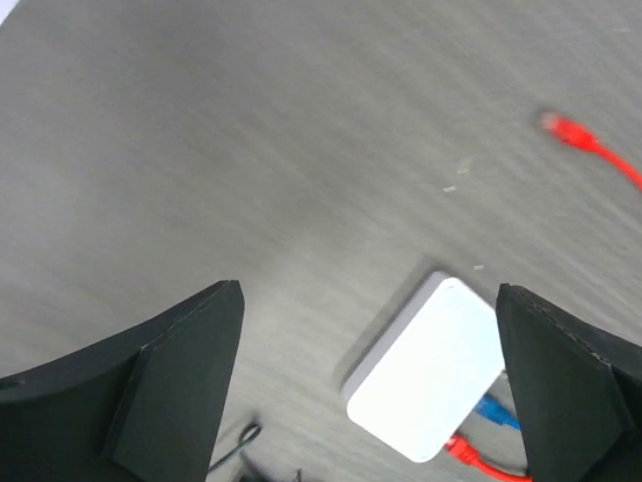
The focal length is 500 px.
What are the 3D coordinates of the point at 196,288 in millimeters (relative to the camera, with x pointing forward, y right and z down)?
(296, -70, 27)

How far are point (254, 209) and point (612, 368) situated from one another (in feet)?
0.774

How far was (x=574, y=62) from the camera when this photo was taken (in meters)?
0.312

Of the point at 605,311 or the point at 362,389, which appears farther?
the point at 605,311

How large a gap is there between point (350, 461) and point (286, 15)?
10.83 inches

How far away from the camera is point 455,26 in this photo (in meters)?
0.297

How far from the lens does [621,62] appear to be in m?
0.317

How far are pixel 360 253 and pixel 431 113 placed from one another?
0.097 metres

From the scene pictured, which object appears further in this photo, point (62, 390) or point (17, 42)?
point (17, 42)

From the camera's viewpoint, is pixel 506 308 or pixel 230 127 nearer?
pixel 506 308

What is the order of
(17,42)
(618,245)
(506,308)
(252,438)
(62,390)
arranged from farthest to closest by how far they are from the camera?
(618,245) > (252,438) > (17,42) > (506,308) > (62,390)

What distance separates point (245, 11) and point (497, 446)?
1.060 ft

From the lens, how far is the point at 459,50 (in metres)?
0.300

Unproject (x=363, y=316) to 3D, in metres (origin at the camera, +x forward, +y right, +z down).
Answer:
(0.313, 0.027, 0.047)

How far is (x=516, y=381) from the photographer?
127mm

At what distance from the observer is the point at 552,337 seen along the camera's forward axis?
0.329ft

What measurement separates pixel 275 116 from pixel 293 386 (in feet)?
0.530

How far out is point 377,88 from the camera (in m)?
0.296

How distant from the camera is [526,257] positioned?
325 millimetres

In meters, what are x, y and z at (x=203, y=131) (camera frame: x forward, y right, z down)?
(0.285, -0.064, -0.060)

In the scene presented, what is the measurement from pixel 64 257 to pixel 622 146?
0.356 m

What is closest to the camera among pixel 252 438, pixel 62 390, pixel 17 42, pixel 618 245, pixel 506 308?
pixel 62 390

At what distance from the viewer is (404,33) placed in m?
0.294
